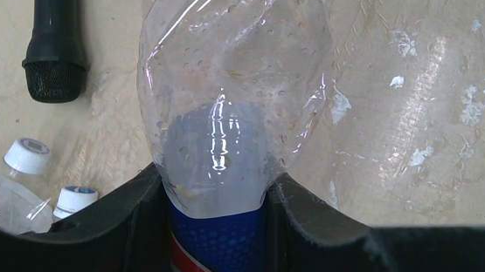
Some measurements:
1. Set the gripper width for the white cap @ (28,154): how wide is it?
3.0 centimeters
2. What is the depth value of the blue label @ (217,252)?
9.7 centimeters
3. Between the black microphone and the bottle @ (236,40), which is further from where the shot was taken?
the black microphone
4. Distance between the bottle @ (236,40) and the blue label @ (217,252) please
6.0 centimeters
